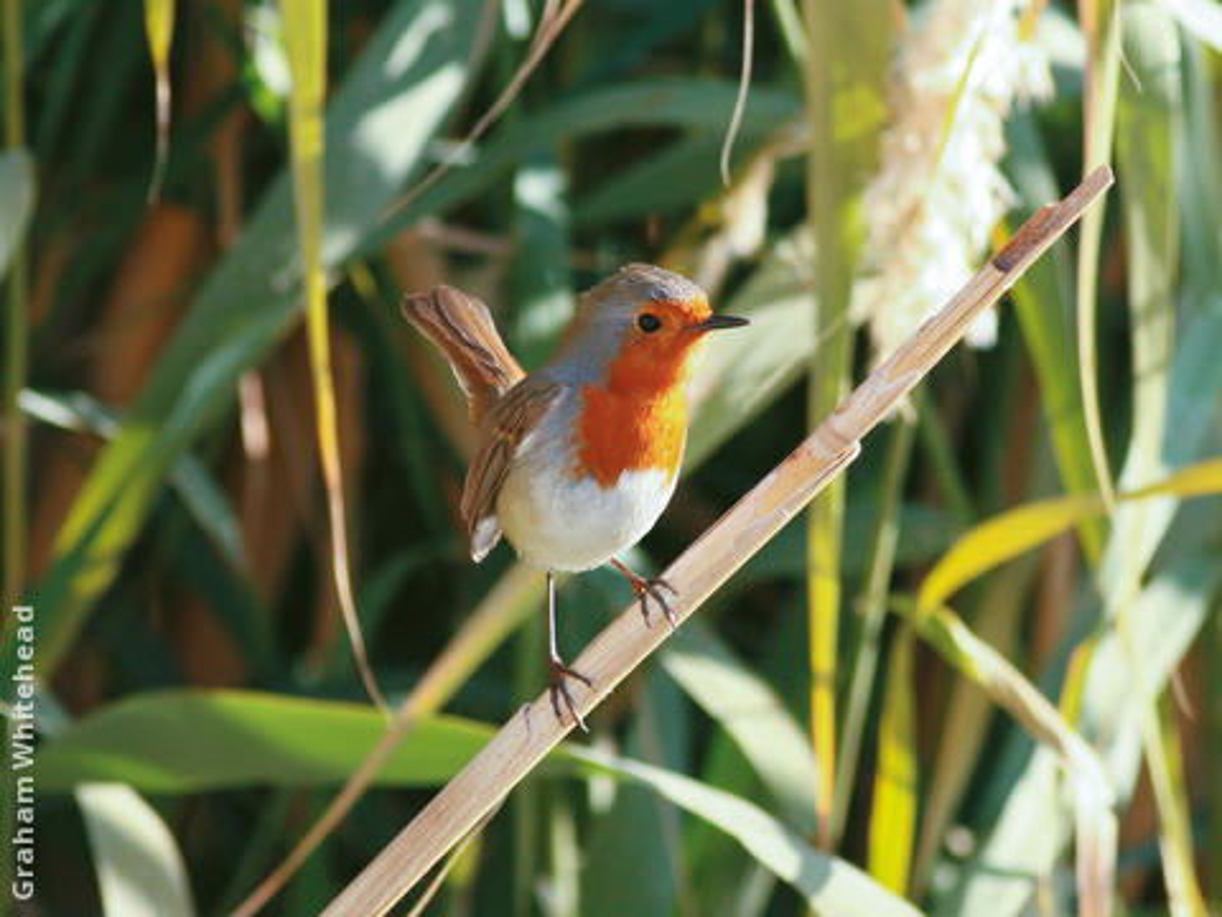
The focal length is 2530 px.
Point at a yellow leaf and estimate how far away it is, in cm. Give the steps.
Pixel: (894, 775)
Opposite edges: (892, 890), (905, 627)
Size in the image = sqrt((905 - 892)**2 + (890 - 627)**2) = 263 px
Actual size ~ 8.3 cm
Depth = focal length * actual size / size in the image = 2530 * 8.3 / 263 = 79.8 cm
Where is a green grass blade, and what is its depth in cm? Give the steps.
Pixel: (245, 742)
Opposite edges: (42, 747), (484, 742)
Size in the image = sqrt((484 - 42)**2 + (747 - 742)**2) = 442 px
Actual size ~ 13.1 cm
Depth = focal length * actual size / size in the image = 2530 * 13.1 / 442 = 75.0 cm
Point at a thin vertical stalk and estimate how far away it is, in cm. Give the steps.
Pixel: (874, 617)
Opposite edges: (833, 841), (905, 419)
Size in the image = sqrt((905 - 833)**2 + (841 - 419)**2) = 428 px
Actual size ~ 12.9 cm
Depth = focal length * actual size / size in the image = 2530 * 12.9 / 428 = 76.3 cm
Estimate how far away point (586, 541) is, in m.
0.561
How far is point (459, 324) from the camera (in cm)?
59.4
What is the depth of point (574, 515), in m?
0.571
